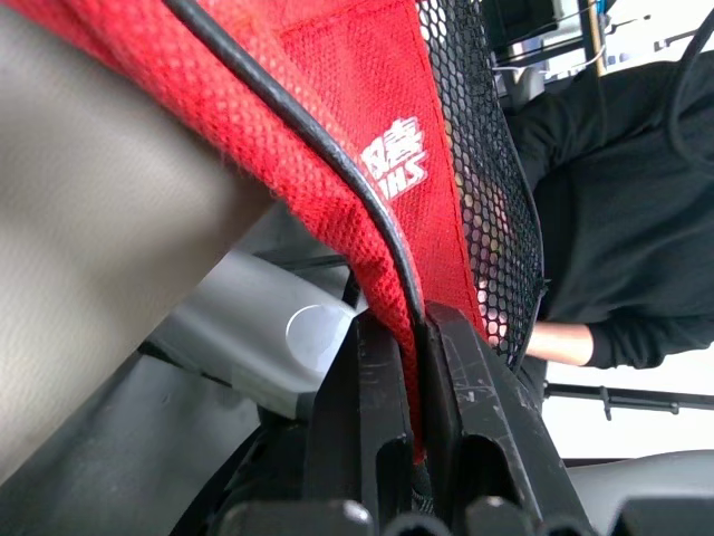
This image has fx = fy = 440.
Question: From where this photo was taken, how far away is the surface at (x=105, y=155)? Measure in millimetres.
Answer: 70

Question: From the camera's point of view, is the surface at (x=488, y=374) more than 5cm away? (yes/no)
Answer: yes

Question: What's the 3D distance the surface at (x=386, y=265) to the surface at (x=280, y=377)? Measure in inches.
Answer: 12

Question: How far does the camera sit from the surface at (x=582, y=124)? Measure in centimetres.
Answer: 69

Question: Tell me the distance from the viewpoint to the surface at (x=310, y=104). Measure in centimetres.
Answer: 6

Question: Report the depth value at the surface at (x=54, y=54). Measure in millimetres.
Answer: 63

